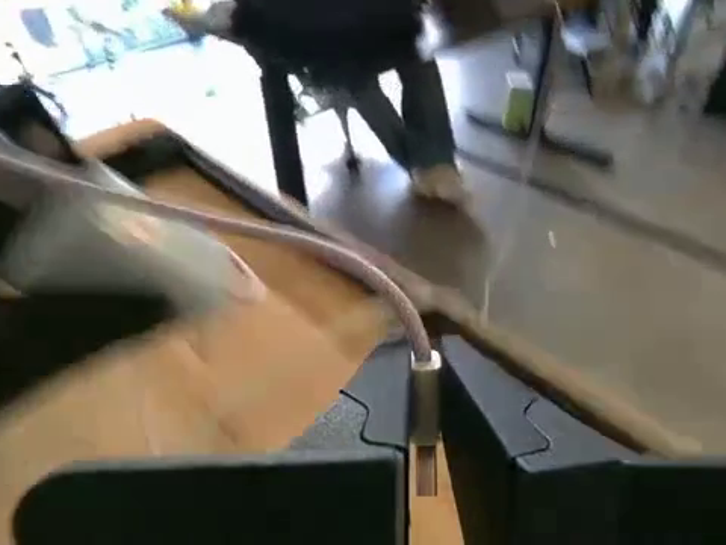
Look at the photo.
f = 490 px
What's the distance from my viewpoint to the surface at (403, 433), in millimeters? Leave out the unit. 64
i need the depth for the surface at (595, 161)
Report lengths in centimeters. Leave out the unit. 211.0
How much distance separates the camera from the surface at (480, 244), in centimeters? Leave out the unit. 174.2
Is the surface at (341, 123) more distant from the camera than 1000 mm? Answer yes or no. yes
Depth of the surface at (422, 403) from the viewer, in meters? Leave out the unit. 0.089
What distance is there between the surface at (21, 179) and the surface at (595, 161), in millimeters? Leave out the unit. 2300
